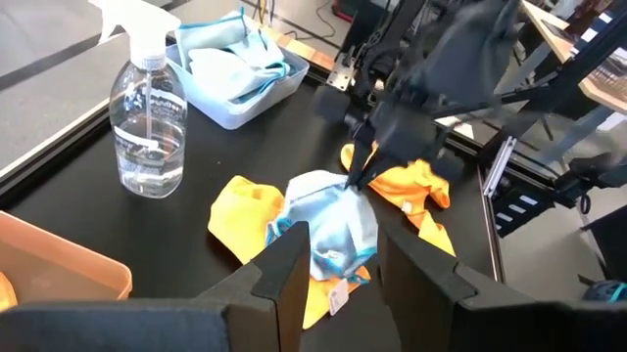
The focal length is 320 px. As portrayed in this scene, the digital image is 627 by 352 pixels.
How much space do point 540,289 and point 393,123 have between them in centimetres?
222.1

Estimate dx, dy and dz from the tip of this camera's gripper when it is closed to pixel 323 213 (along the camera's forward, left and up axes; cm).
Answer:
(27.7, 0.1, -2.3)

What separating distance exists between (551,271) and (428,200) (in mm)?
2035

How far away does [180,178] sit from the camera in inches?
18.48

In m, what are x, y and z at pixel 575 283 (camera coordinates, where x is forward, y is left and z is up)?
(2.103, -1.737, -0.698)

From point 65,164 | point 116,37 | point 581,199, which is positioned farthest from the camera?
point 116,37

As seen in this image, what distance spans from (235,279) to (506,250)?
7.900 feet

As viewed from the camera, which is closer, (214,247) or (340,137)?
(214,247)

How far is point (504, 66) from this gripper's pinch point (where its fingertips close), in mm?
232

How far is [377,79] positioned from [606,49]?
1.406ft

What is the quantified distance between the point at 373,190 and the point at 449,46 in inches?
15.35

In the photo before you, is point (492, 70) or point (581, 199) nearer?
point (492, 70)

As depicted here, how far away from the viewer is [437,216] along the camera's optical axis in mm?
633

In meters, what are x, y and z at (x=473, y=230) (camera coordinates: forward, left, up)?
(0.645, -0.321, -0.105)

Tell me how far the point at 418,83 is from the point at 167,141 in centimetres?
29.6

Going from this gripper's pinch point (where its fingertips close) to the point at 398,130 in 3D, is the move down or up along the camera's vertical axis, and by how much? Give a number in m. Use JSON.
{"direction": "up", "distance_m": 0.065}

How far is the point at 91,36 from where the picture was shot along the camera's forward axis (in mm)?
1889

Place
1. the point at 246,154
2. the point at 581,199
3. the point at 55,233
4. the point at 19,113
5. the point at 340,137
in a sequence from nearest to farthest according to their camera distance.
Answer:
the point at 55,233, the point at 246,154, the point at 340,137, the point at 581,199, the point at 19,113

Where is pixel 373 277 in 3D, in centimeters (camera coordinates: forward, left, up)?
(49.5, -9.0, -15.4)

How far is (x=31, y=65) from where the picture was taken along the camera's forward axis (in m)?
1.603

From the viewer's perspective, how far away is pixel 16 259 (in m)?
0.343

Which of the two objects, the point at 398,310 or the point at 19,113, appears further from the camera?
the point at 19,113

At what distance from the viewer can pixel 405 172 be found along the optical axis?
2.013 feet

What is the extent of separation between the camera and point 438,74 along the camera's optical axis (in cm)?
26.5

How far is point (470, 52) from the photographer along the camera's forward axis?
250mm

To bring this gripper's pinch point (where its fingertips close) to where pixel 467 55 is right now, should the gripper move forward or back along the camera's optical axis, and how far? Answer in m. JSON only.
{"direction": "forward", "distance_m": 0.142}

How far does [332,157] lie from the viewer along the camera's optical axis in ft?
2.093
